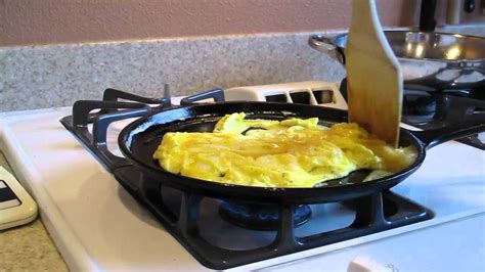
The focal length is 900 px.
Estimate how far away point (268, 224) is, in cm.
76.5
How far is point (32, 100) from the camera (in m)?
1.039
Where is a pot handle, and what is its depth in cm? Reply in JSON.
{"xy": [326, 47], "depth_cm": 106.6}
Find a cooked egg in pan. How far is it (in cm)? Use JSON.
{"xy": [278, 153], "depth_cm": 80.5}
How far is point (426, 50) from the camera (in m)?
1.203
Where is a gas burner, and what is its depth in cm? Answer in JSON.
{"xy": [260, 215], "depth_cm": 76.5}
